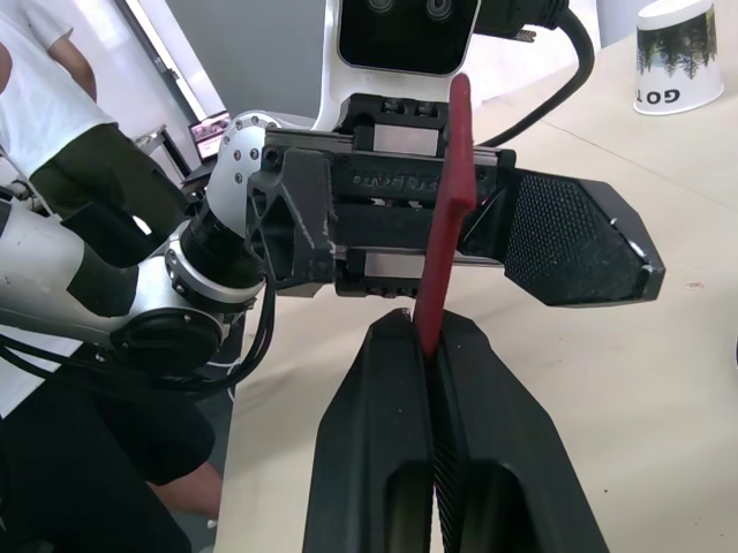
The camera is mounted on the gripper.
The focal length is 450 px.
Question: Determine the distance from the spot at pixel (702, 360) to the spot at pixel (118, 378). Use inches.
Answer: 13.8 in

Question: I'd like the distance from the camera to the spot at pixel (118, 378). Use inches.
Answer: 11.8 in

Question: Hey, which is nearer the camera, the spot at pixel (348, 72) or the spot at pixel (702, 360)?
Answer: The spot at pixel (348, 72)

